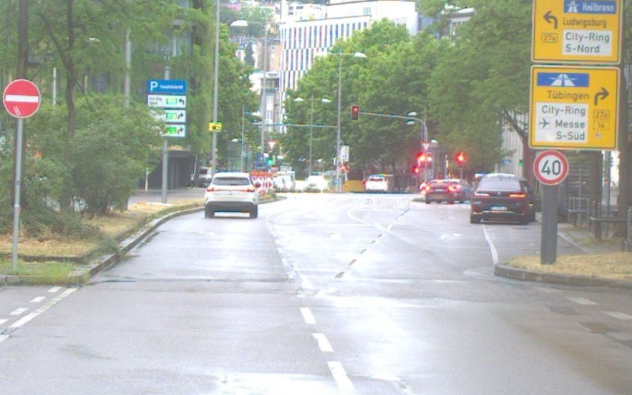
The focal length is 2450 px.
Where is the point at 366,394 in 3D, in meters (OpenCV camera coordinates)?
(0.38, 1.48, 18.56)

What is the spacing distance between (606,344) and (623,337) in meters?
1.27

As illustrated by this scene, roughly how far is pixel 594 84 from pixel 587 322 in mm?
12687

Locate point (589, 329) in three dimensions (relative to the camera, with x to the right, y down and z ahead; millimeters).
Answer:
(3157, 1514, 28401)

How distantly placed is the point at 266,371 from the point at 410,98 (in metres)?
21.6

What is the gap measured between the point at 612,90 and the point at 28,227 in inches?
498

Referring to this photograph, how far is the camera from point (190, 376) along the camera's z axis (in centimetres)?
2040

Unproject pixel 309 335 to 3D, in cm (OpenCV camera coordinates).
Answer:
(-7, 145, 2595)

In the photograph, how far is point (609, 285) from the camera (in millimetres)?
38383

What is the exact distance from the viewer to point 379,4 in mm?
42097

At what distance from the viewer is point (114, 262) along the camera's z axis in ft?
137

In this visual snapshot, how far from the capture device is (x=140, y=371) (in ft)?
67.0

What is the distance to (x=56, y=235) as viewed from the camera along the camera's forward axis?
48082 millimetres

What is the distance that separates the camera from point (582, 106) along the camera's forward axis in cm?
4188

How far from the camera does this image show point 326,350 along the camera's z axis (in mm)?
23528

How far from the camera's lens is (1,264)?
39.2m
